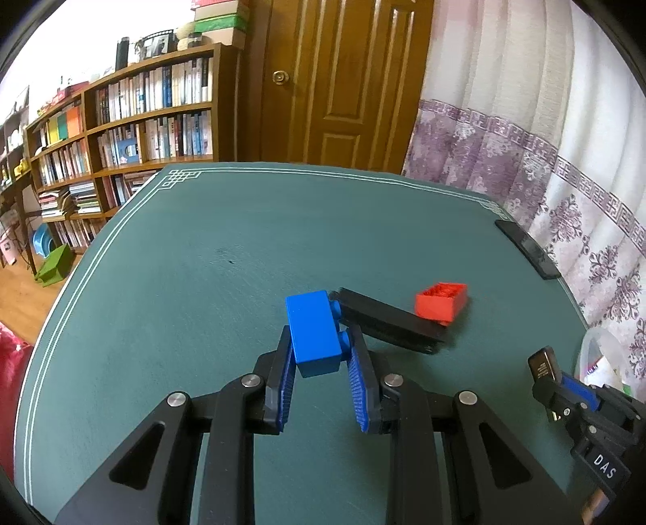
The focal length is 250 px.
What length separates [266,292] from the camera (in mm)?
218

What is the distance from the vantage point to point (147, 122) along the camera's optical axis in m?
0.799

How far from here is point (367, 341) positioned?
19.2 centimetres

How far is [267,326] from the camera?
7.62 inches

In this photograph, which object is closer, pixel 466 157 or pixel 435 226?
pixel 435 226

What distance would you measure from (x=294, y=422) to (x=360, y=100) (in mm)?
1232

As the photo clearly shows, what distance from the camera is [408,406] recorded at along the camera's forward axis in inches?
2.46

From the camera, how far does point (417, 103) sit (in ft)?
3.102

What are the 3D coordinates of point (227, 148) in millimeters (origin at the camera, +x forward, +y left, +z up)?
(1000, 426, 564)

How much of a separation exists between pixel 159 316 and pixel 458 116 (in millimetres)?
883

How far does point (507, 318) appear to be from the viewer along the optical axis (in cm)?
22.2

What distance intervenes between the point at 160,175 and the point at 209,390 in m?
0.430

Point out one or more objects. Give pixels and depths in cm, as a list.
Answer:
- blue brick (313, 331): 10.0 cm

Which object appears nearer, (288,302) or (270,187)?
(288,302)

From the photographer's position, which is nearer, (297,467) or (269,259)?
(297,467)

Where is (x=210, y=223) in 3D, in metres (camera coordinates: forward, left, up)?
(0.287, 0.137, 0.058)

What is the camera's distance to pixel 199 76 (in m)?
0.716

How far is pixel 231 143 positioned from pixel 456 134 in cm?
97.3
